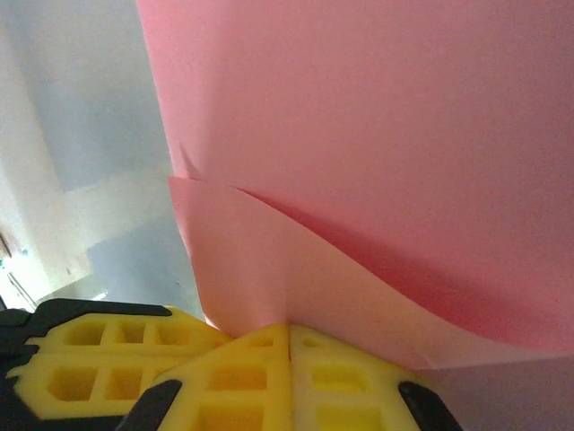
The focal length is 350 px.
How far does pixel (306,171) lie from the point of view of this shot, in centimeters?
=> Looking through the camera, pixel (306,171) is about 6.8 centimeters away.
Tell me how far into the scene pixel (14,44) sits, measured from the camera. In centimeters, please.
=> The z-distance from the camera to pixel (14,44) is 14.8 centimeters.
Give me the range from the camera to pixel (308,298). In centimeters, please.
=> The range from the camera to pixel (308,298) is 8.1 centimeters.
Quick check: how far is pixel (43,98) from pixel (308,298), in centimeters?
=> The vector from pixel (43,98) to pixel (308,298) has a length of 14.6 centimeters.
Determine the distance from pixel (14,44) to pixel (164,184). In centimeters, please.
=> Taking depth into account, pixel (14,44) and pixel (164,184) are 10.7 centimeters apart.
Depth to pixel (325,109), please. In centimeters, please.
=> The camera's distance to pixel (325,109) comes out to 6.0 centimeters.
